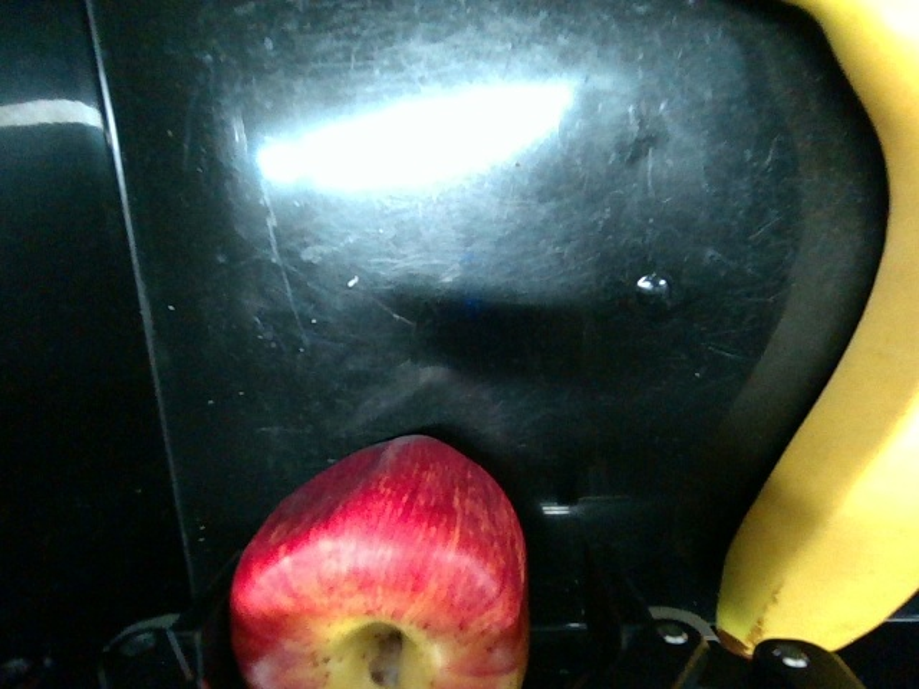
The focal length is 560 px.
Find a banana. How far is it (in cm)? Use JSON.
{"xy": [822, 563], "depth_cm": 13.7}
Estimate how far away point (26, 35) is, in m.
0.141
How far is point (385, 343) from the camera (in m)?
0.165
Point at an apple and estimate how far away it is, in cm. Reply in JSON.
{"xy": [381, 577], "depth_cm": 11.0}
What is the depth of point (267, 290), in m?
0.163
